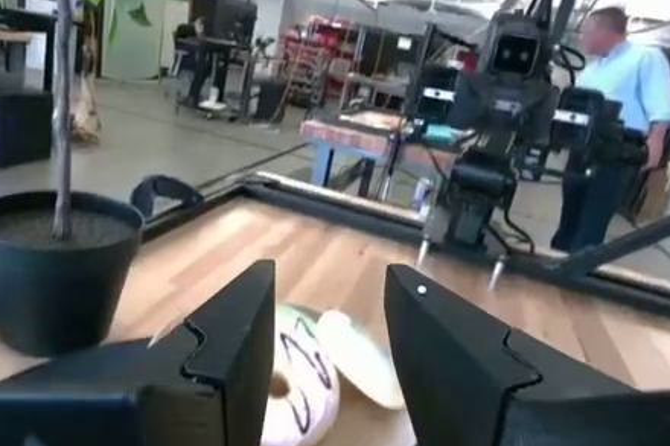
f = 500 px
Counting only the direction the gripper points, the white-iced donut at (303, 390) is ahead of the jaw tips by 0.164 metres.
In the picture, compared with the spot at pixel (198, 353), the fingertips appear higher.
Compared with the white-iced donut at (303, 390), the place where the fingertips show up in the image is higher.
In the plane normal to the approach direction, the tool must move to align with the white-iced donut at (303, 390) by 0.006 metres to the left and 0.169 metres down.
